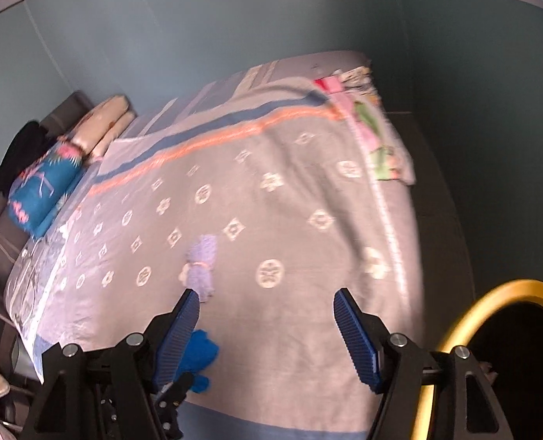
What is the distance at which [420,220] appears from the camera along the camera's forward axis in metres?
0.838

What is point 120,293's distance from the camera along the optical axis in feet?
1.474

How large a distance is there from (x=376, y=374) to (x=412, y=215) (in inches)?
15.00

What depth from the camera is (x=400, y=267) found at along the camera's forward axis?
0.980ft

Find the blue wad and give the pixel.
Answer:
(198, 356)

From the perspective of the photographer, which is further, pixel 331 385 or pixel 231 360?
pixel 231 360

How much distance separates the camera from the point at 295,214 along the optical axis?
0.408 metres

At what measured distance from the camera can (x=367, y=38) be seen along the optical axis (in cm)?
100.6

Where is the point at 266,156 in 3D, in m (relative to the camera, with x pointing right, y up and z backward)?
(-0.011, 0.142, -0.522)

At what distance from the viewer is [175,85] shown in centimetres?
149.2

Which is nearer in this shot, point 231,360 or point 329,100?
point 231,360

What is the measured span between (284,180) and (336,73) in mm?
502

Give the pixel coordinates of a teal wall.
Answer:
(226, 24)

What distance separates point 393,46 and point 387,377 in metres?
1.579

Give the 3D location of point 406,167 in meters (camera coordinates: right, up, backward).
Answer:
(0.272, 0.107, -0.420)

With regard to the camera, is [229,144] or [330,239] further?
[229,144]

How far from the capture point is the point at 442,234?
76.4 cm

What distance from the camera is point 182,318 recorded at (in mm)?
91

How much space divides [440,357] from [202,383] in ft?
1.033
